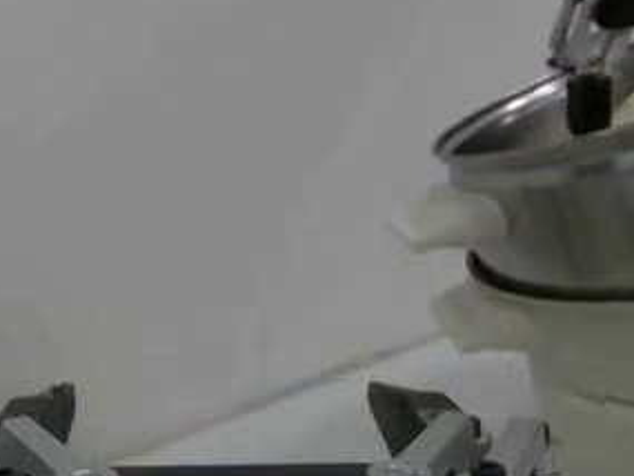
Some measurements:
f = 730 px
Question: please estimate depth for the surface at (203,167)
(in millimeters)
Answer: About 709 millimetres.

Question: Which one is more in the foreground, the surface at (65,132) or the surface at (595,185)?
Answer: The surface at (595,185).

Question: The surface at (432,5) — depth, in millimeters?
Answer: About 707 millimetres.

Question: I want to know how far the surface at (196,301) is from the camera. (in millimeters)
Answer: About 733 millimetres.

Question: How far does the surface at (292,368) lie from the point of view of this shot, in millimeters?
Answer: About 758 millimetres.

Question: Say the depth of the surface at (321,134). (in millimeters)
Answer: About 717 millimetres.

